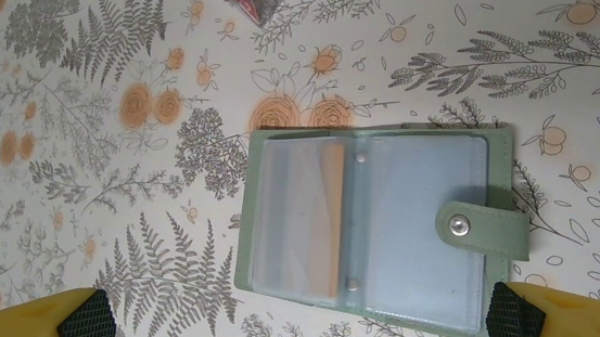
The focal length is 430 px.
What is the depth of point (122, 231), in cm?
35.0
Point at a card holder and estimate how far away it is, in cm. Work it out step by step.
Location: (411, 231)
Edge pixels: (376, 318), (397, 126)
Span in pixels = sqrt((397 - 376)**2 + (318 - 126)**2) = 193 px
Physical span ~ 10.4 cm
Depth = focal length * physical span / span in pixels = 430 * 10.4 / 193 = 23.2 cm
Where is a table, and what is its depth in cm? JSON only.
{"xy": [596, 47], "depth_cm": 19.5}
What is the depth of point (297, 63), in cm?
28.1
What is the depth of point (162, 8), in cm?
36.2
